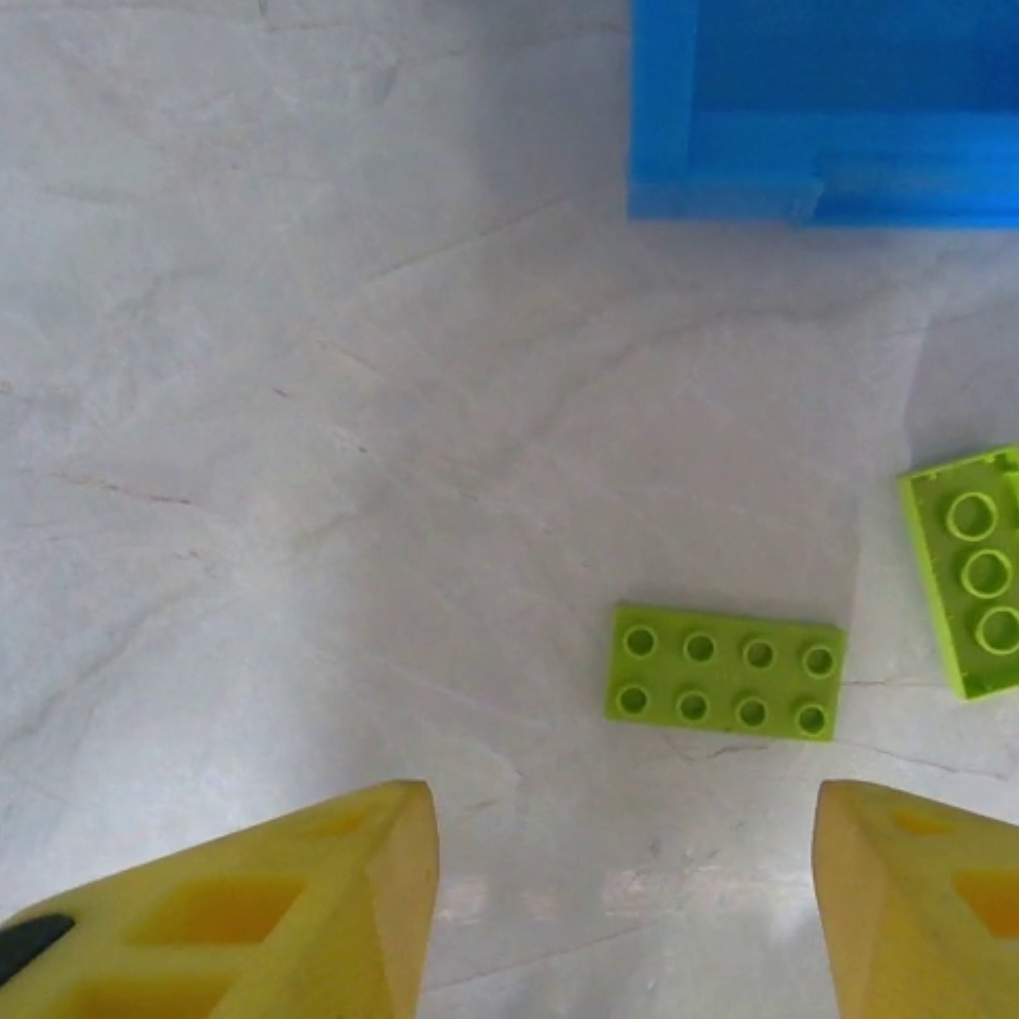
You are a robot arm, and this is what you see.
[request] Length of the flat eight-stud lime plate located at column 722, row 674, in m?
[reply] The longest visible dimension of the flat eight-stud lime plate located at column 722, row 674 is 0.063 m.
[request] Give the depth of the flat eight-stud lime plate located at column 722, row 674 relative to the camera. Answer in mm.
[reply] Along the camera's viewing axis, the flat eight-stud lime plate located at column 722, row 674 is 224 mm out.
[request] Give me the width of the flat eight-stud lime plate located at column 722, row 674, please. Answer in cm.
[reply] The breadth of the flat eight-stud lime plate located at column 722, row 674 is about 3.1 cm.
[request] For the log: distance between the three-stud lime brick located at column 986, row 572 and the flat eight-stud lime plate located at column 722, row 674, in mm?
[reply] Measured in 3D, the distance from the three-stud lime brick located at column 986, row 572 to the flat eight-stud lime plate located at column 722, row 674 is 76 mm.
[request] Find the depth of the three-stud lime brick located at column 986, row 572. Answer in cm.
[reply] The distance between the lens and the three-stud lime brick located at column 986, row 572 is 22.2 cm.
